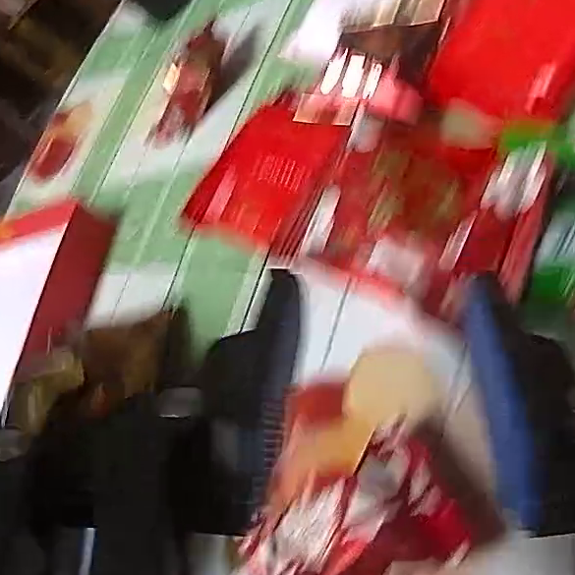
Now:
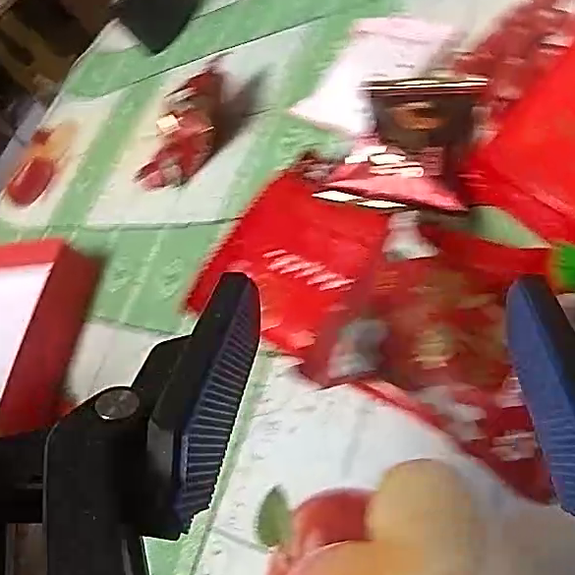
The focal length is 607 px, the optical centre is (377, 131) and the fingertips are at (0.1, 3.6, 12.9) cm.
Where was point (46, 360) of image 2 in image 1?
[64, 311]
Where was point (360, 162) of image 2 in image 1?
[331, 88]
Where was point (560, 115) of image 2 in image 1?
[498, 20]
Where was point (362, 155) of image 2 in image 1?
[332, 82]
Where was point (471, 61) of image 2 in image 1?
out of view
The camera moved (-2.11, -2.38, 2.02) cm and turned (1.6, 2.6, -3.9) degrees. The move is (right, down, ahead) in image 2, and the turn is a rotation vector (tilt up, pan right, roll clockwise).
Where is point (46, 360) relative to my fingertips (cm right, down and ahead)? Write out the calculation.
In image 1: (64, 311)
Lens distortion: too large to triangulate
Estimated depth: about 25.6 cm
Right of the camera: about -16.6 cm
Down from the camera: about 11.5 cm
From the fingertips = (right, down, depth) - fingertips = (-16.6, 11.5, 25.6) - (0.1, 3.6, 12.9) = (-16.7, 7.9, 12.7) cm
If I closed now, would that point be between the fingertips? no
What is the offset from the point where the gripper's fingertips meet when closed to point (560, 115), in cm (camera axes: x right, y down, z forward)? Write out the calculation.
In image 1: (498, 20)
Lens distortion: small
With the camera's turn undone = (498, 20) rotated by (-1.6, -2.6, 3.9) degrees = (476, 46)
Disparity in x = 476 - 560 = -84 px
Pixels from centre = 476 - 377 = 99 px
Depth = (focal length * move right - pixels from centre * move ahead) / disparity = (607 * (-2.11) - 99 * 2.02) / (-84) = (-1280.77 - 199.98) / (-84) = -1480.75 / (-84) = 17.6 cm
Right of the camera: about 5.5 cm
Down from the camera: about -0.5 cm
From the fingertips = (right, down, depth) - fingertips = (5.5, -0.5, 17.6) - (0.1, 3.6, 12.9) = (5.4, -4.1, 4.7) cm
If I closed now, would that point be between the fingertips? no
